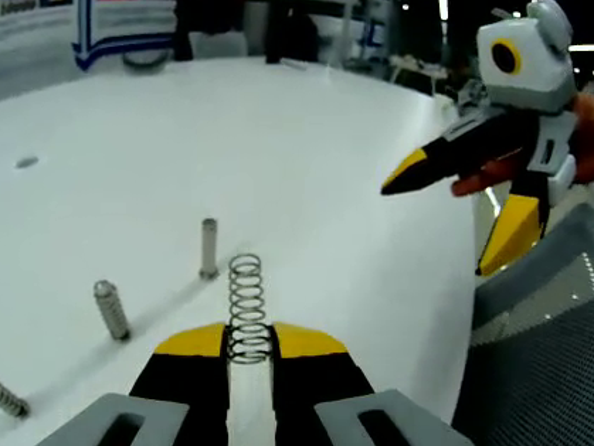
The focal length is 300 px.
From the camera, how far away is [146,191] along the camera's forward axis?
1.062 ft

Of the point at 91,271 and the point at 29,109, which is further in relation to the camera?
the point at 29,109

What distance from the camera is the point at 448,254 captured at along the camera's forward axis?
1.097 feet

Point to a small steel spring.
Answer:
(247, 306)

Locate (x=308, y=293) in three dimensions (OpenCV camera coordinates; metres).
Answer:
(0.011, 0.061, 0.256)

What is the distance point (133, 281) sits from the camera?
0.223 metres

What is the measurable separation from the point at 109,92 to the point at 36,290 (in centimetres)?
68.1

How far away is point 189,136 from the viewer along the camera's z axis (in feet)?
1.535

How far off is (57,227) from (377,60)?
369.6 centimetres

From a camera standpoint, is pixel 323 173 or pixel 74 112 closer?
pixel 323 173

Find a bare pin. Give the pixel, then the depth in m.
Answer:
[210,248], 0.227 m

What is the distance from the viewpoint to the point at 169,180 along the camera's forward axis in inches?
13.85

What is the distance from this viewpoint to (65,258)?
0.711 ft

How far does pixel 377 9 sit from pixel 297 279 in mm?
3395

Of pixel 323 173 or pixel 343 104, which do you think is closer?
pixel 323 173

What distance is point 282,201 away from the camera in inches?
14.29

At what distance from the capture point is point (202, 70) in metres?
1.000

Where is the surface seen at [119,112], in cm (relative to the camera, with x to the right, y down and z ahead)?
(-36.8, -22.9, 52.1)

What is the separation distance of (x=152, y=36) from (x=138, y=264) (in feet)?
8.107
